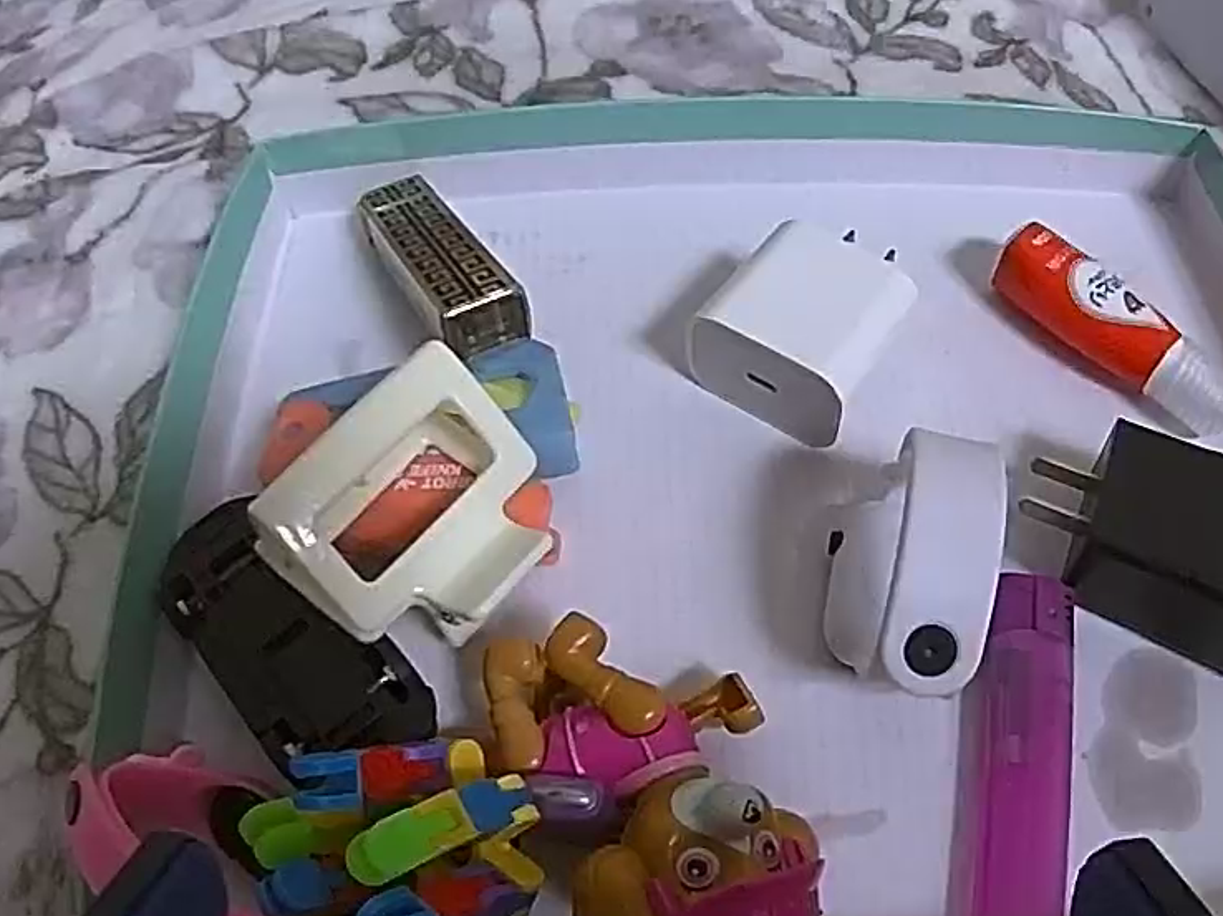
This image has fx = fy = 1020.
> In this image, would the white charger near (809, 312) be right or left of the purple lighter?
left
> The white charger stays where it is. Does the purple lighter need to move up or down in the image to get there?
up
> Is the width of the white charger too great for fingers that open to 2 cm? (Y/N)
Y.
